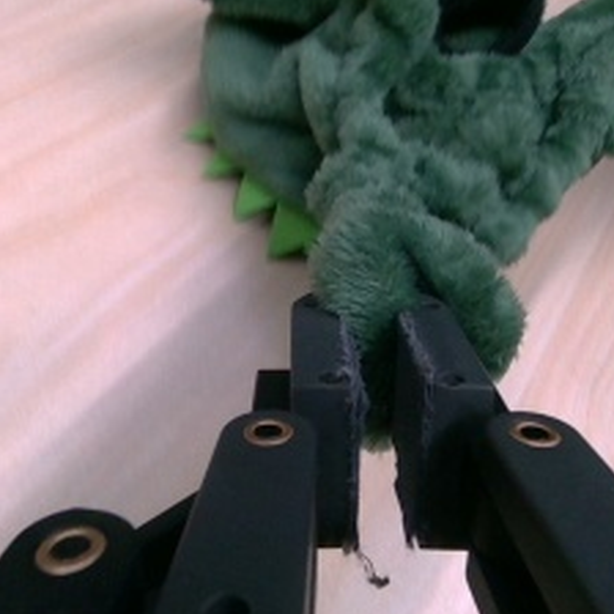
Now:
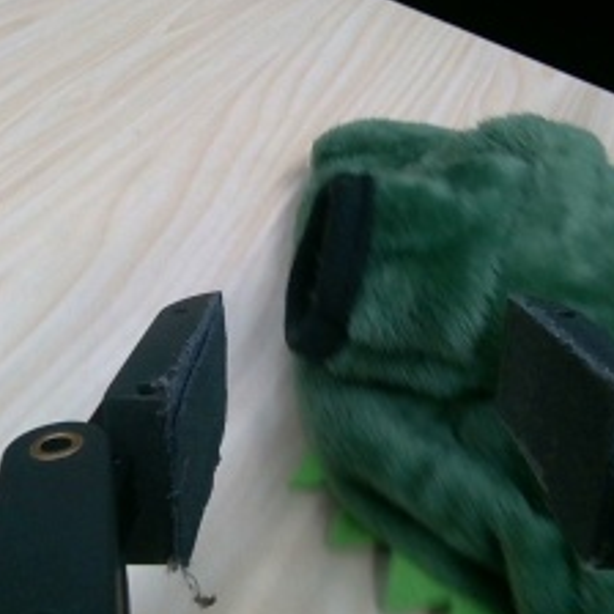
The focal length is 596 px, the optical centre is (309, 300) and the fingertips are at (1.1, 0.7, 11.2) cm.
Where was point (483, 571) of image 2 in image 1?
[305, 170]
